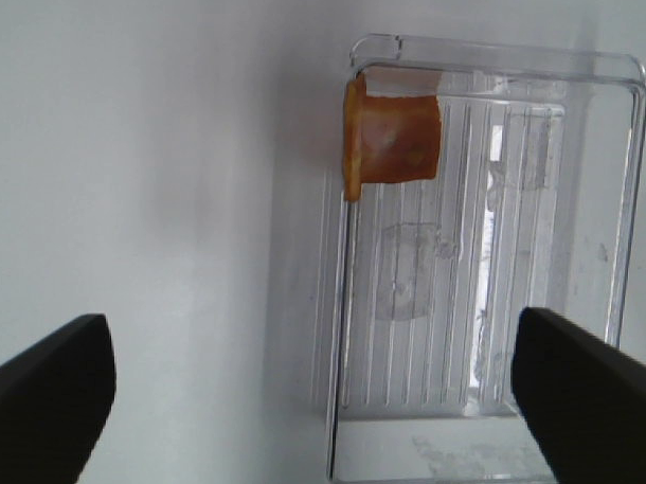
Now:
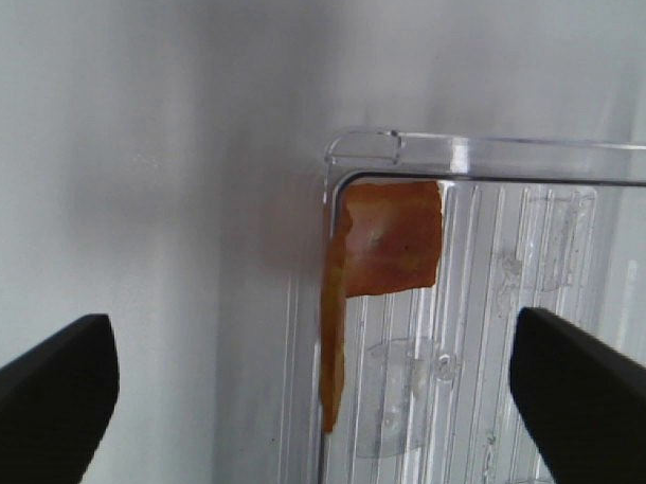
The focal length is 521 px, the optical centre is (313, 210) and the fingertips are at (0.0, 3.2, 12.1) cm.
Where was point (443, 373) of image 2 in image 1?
[443, 254]
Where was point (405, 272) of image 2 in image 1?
[411, 166]
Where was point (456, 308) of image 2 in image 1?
[454, 201]
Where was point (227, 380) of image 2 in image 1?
[277, 248]
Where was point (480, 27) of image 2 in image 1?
out of view
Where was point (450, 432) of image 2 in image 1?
[450, 304]
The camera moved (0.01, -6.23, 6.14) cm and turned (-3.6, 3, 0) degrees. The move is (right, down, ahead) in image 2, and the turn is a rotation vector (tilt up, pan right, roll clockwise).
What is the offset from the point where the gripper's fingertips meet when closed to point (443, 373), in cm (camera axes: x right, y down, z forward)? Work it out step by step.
Match in image 1: (443, 254)
Lens distortion: small
Without the rotation = (443, 254) rotated by (3.6, -3, 0) degrees = (414, 221)
Disparity in y = 221 − 373 = -152 px
Pixels from centre = 221 − 210 = 11 px
Depth = (focal length × move down − pixels from centre × move ahead) ÷ disparity = (521 × (-6.23) − 11 × 6.14) ÷ (-152) = (-3245.83 − 67.54) ÷ (-152) = -3313.37 ÷ (-152) = 21.8 cm
Right of the camera = (x − centre x) × depth ÷ focal length = (443 − 313) × 21.8 ÷ 521 = 5.4 cm
Down from the camera = (y − centre y) × depth ÷ focal length = (373 − 210) × 21.8 ÷ 521 = 6.8 cm
From the fingertips = (right, down, depth) − fingertips = (5.4, 6.8, 21.8) − (0.0, 3.2, 12.1) = (5.4, 3.6, 9.7) cm
Between the fingers? no
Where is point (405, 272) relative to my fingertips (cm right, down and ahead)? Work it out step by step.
Match in image 1: (411, 166)
Lens distortion: small
Without the rotation = (411, 166) rotated by (3.6, -3, 0) degrees = (384, 133)
Disparity in y = 133 − 272 = -139 px
Pixels from centre = 133 − 210 = -77 px
Depth = (focal length × move down − pixels from centre × move ahead) ÷ disparity = (521 × (-6.23) − (-77) × 6.14) ÷ (-139) = (-3245.83 − (-472.78)) ÷ (-139) = -2773.05 ÷ (-139) = 20.0 cm
Right of the camera = (x − centre x) × depth ÷ focal length = (405 − 313) × 20.0 ÷ 521 = 3.5 cm
Down from the camera = (y − centre y) × depth ÷ focal length = (272 − 210) × 20.0 ÷ 521 = 2.4 cm
From the fingertips = (right, down, depth) − fingertips = (3.5, 2.4, 20.0) − (0.0, 3.2, 12.1) = (3.5, -0.8, 7.9) cm
Between the fingers? no
